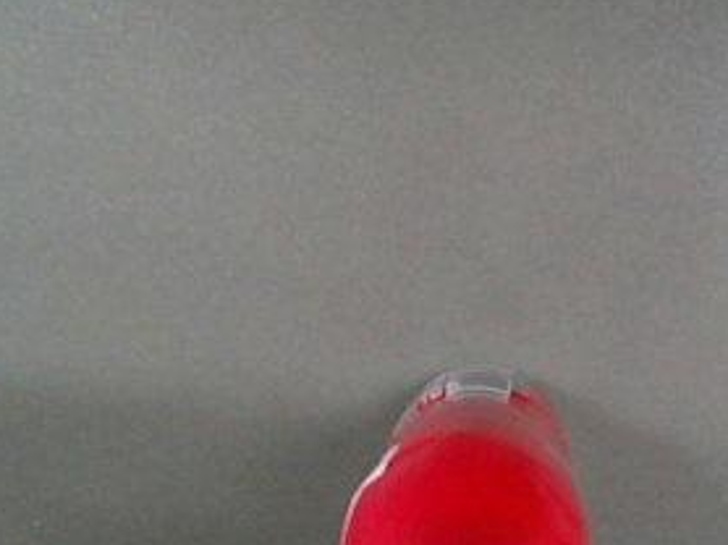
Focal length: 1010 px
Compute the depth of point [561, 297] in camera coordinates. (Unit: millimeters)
292
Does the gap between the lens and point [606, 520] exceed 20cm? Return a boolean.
true
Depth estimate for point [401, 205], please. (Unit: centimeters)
29.6
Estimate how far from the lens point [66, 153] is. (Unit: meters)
0.307
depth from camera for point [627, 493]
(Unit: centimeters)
29.2
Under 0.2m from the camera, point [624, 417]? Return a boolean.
false
